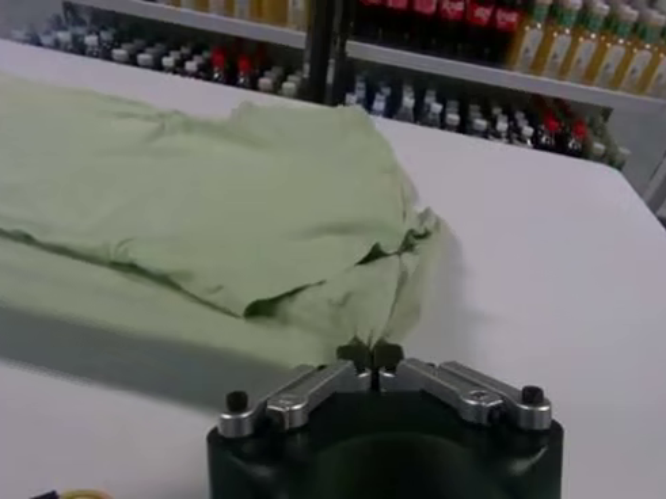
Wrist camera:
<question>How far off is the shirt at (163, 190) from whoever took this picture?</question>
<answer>36.2 centimetres</answer>
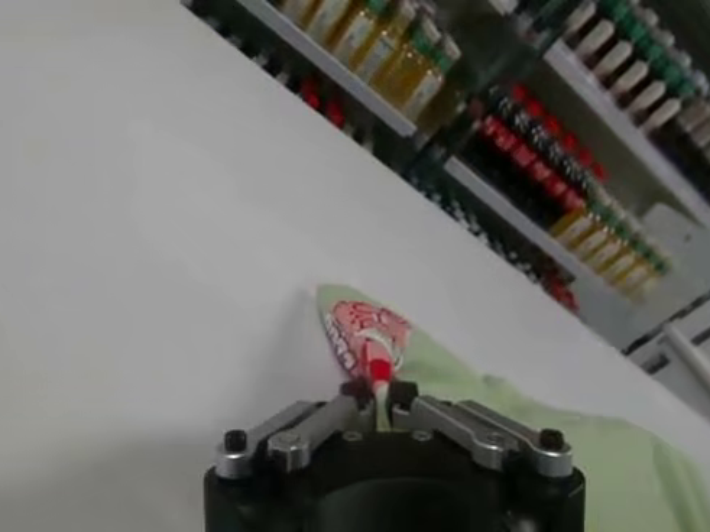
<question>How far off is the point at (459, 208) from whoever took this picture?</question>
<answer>148.2 centimetres</answer>
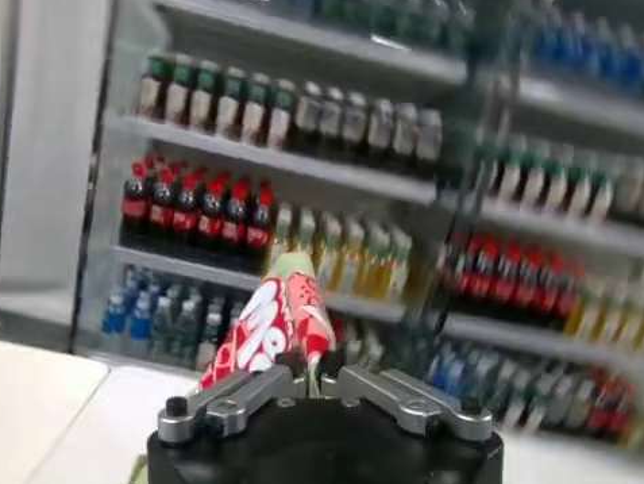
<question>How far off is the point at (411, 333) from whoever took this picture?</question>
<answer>129.7 centimetres</answer>
